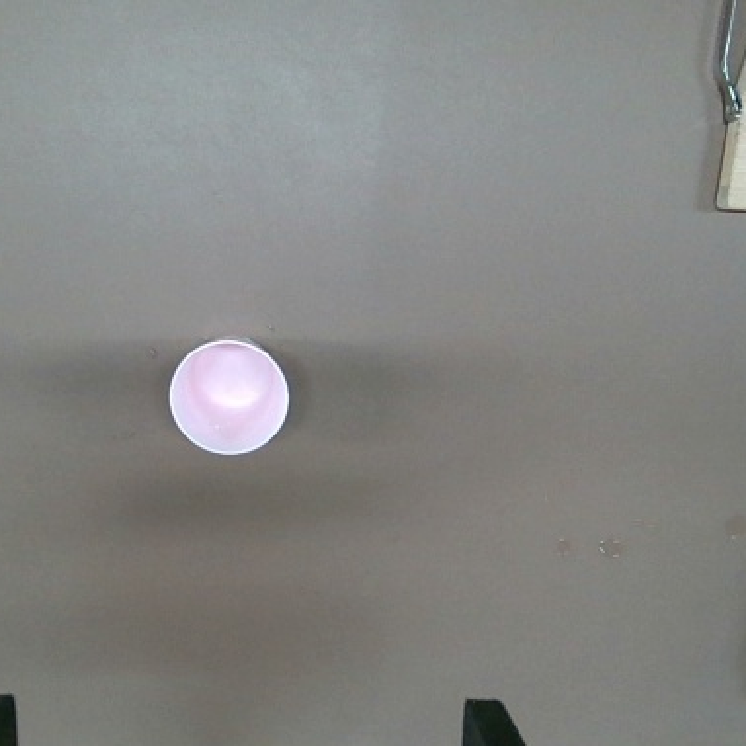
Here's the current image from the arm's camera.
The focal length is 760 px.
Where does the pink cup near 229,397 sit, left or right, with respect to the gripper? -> left
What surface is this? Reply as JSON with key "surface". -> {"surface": "plain grey surface"}
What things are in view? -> cup, part of a wooden object with metal wire, gripper tips
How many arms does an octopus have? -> eight
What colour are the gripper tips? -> black
